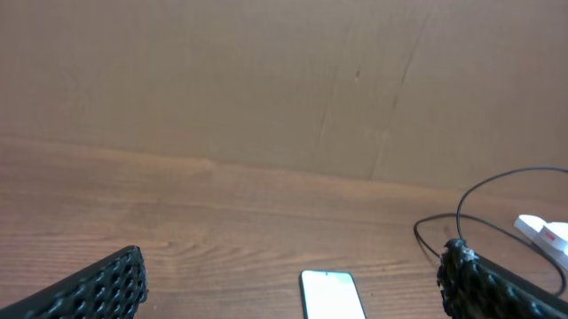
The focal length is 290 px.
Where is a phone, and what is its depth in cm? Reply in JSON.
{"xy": [331, 293], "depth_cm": 37.5}
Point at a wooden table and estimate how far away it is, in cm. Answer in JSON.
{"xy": [222, 213], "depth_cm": 49.0}
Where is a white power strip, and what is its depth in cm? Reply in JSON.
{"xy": [546, 232], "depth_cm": 54.6}
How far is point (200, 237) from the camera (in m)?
0.43
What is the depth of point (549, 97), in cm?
63.7
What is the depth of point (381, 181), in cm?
69.5
